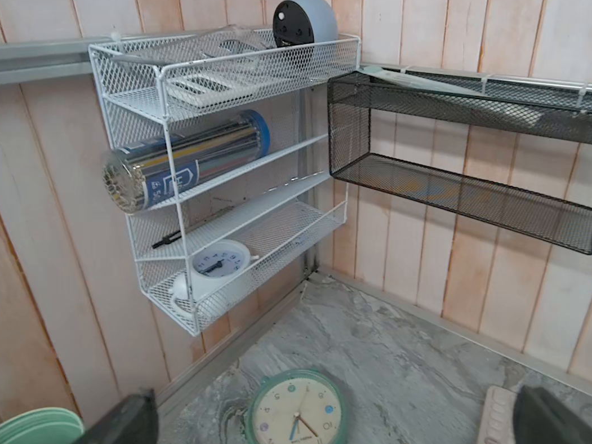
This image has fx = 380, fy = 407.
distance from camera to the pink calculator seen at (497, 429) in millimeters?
Approximately 447 mm.

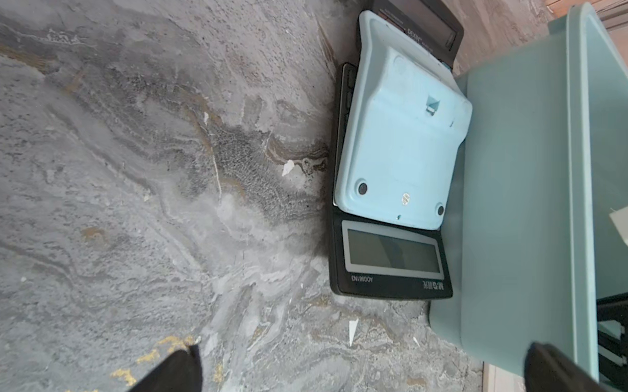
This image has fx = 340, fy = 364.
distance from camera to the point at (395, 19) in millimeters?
Approximately 270 mm.

